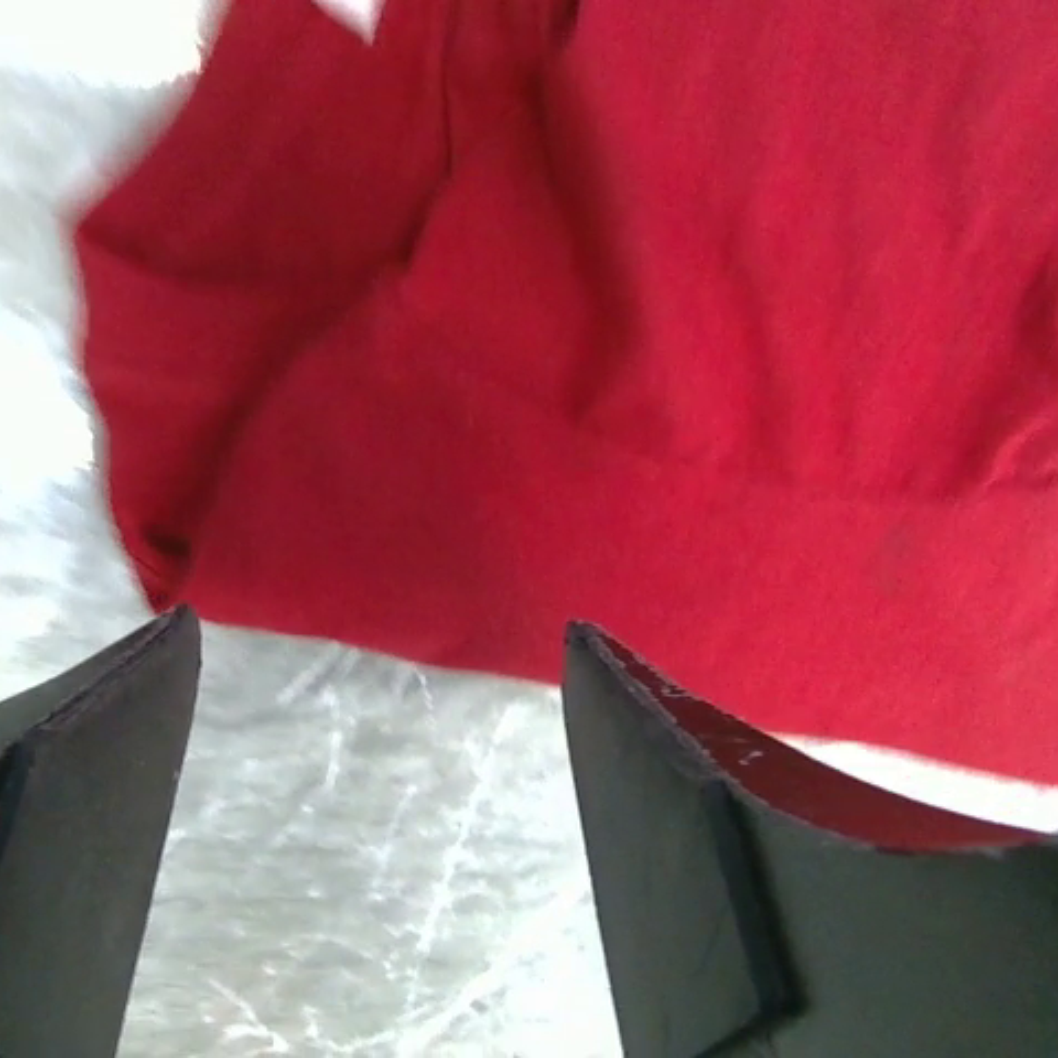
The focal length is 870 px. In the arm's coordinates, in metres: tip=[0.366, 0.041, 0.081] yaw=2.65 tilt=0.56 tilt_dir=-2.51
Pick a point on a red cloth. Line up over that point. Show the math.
Red cloth: pixel (688, 329)
Where the gripper would land: (324, 516)
Error right in the picture ≈ 0.091 m
Error up in the picture ≈ 0.041 m
Picture right, in the arm's axes = (cos(yaw), sin(yaw)) = (cos(2.65), sin(2.65)) = (-0.882, 0.472)
Picture up, in the arm's axes = (-sin(yaw), cos(yaw)) = (-0.472, -0.882)
Move = error right × picture right + error up × picture up = 0.091 × (-0.882, 0.472) + 0.041 × (-0.472, -0.882) = (-0.100, 0.007) m
Target = tip + move = (0.366, 0.041) + (-0.100, 0.007) = (0.266, 0.048) m
Length of the move = √((-0.100)² + 0.007²) = 0.100 m
Lined up to begin with (within 0.02 m)? 0.100 ≥ 0.02, so no
